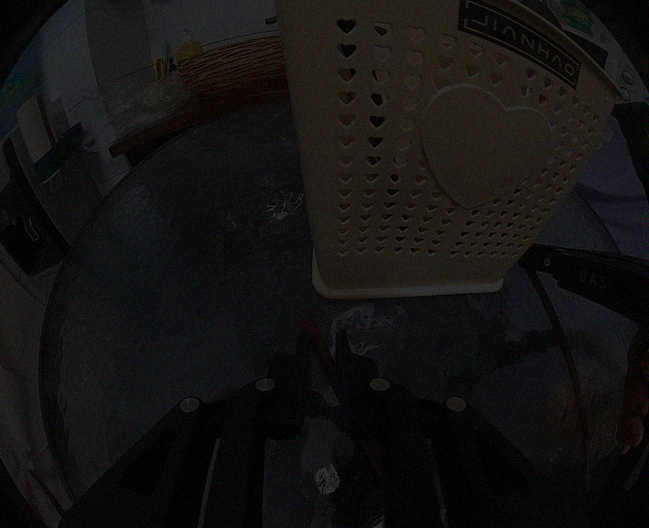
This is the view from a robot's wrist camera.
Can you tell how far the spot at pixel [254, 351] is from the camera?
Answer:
Depth: 12.9 centimeters.
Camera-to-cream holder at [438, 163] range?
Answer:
About 7.0 centimeters from the camera.
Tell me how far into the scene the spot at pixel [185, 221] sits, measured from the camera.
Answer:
I'd estimate 19.6 centimeters.
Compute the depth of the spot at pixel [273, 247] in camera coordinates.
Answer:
Its depth is about 17.2 centimeters.
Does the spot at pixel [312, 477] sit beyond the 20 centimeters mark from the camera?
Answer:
no
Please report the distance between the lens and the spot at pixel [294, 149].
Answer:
It's 26.1 centimeters away.
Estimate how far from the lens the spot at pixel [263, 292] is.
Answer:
Looks like 15.1 centimeters.
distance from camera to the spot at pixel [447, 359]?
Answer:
12.1 centimeters.
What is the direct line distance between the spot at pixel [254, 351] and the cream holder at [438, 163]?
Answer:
About 12.5 centimeters.
